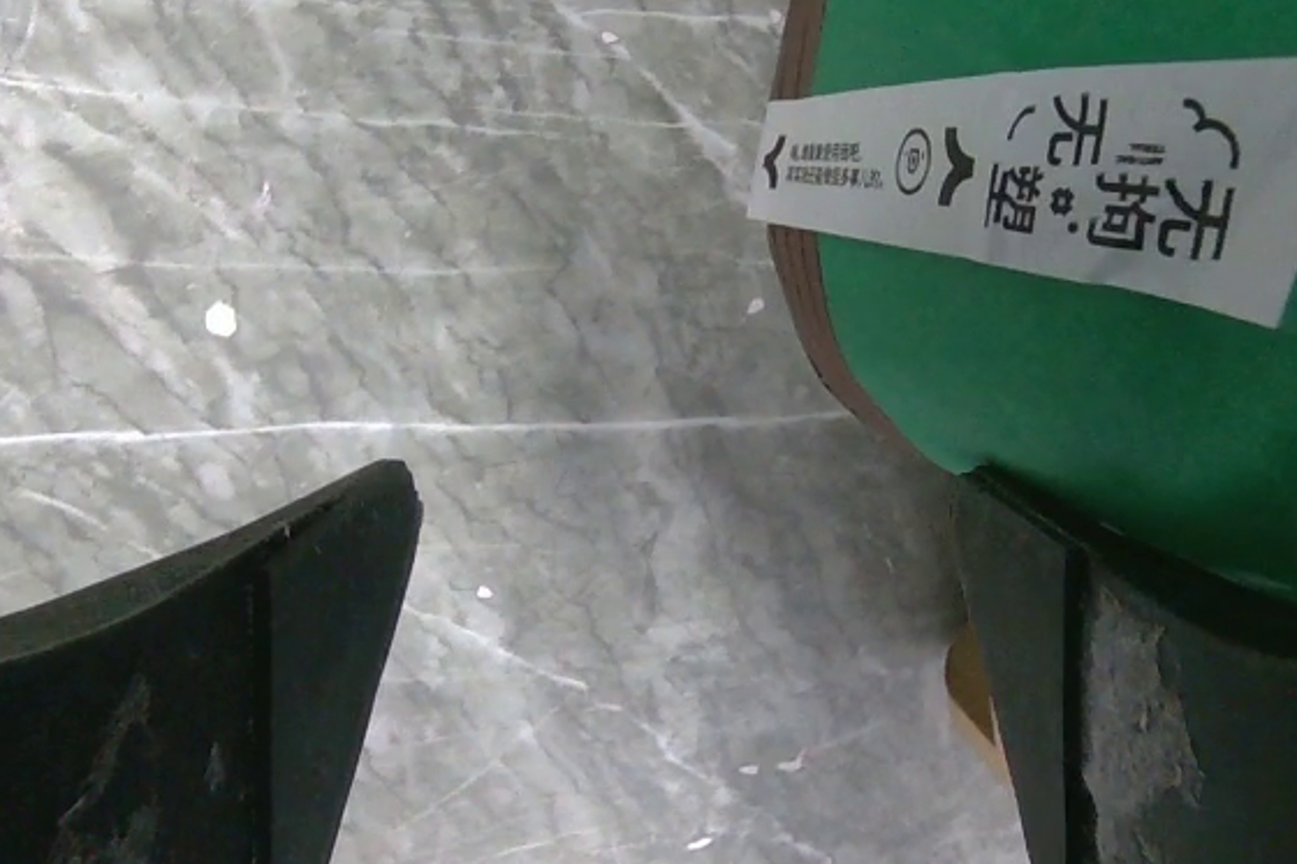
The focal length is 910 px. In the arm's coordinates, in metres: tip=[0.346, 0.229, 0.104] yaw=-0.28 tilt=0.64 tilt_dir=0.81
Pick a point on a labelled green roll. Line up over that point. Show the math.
Labelled green roll: at (1119, 79)
Going straight down, the gripper lands at: (584, 323)
Error right in the picture ≈ 0.028 m
Error up in the picture ≈ 0.063 m
Picture right, in the arm's axes = (cos(yaw), sin(yaw)) = (cos(-0.28), sin(-0.28)) = (0.961, -0.276)
Picture up, in the arm's axes = (-sin(yaw), cos(yaw)) = (0.276, 0.961)
Move = error right · picture right + error up · picture up = 0.028 · (0.961, -0.276) + 0.063 · (0.276, 0.961) = (0.044, 0.053) m
New position = tip + move = (0.346, 0.229) + (0.044, 0.053) = (0.390, 0.282) m
Length of the move = √(0.044² + 0.053²) = 0.069 m
Lined up before the move (within 0.02 m)? 0.069 ≥ 0.02, so no
